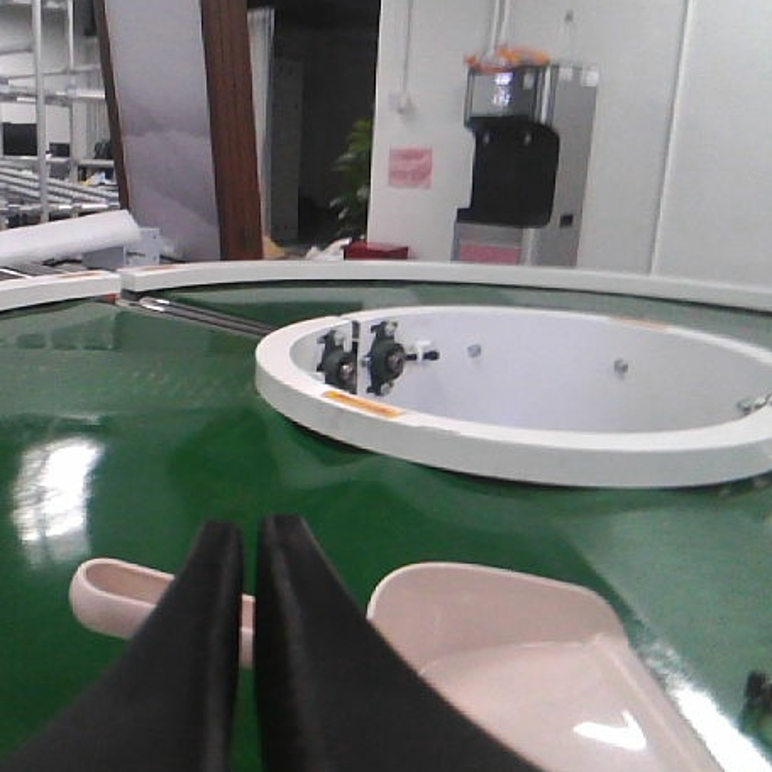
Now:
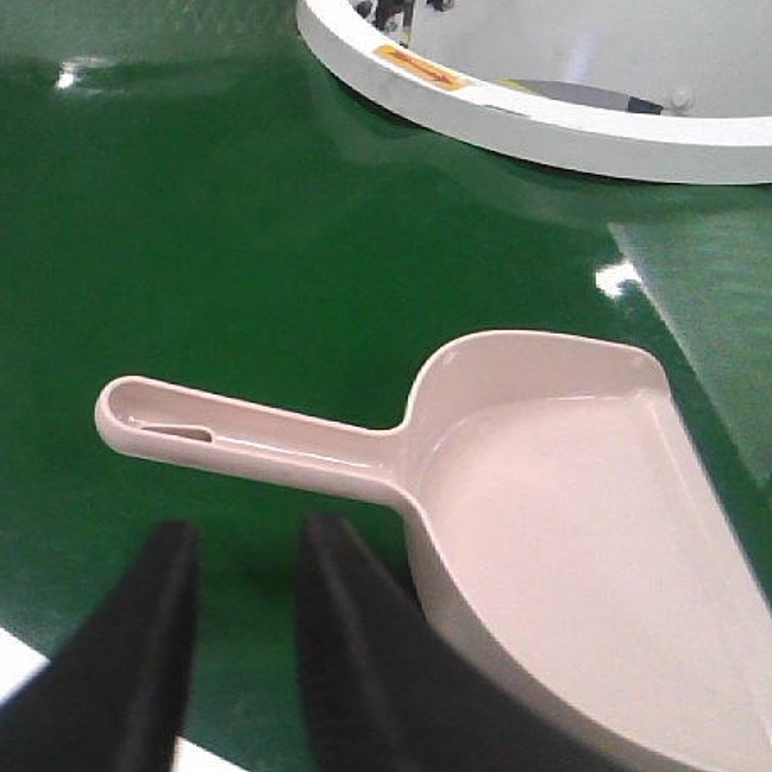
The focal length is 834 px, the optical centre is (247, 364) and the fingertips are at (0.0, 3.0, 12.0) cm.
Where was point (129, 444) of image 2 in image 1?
[101, 614]
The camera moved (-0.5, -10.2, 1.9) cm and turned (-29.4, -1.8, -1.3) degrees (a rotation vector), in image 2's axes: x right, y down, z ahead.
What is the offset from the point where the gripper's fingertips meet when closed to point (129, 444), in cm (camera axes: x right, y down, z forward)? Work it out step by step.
Match in image 1: (101, 614)
Lens distortion: small
With the camera's turn undone = (101, 614) rotated by (29.4, 1.8, 1.3) degrees = (130, 173)
Shift in y = 173 - 444 = -271 px
Pixels from centre = 173 - 364 = -191 px
Depth = (focal length · move down - pixels from centre · move ahead) / shift = (834 · (-10.2) - (-191) · 1.9) / (-271) = (-8506.8 - (-362.9)) / (-271) = -8143.9 / (-271) = 30.1 cm
Right of the camera = (x - centre x) · depth / focal length = (129 - 247) · 30.1 / 834 = -4.3 cm
Down from the camera = (y - centre y) · depth / focal length = (444 - 364) · 30.1 / 834 = 2.9 cm
Offset = (right, down, depth) - fingertips = (-4.3, 2.9, 30.1) - (0.0, 3.0, 12.0) = (-4.3, -0.1, 18.1) cm
Is that point where the fingertips would close? no
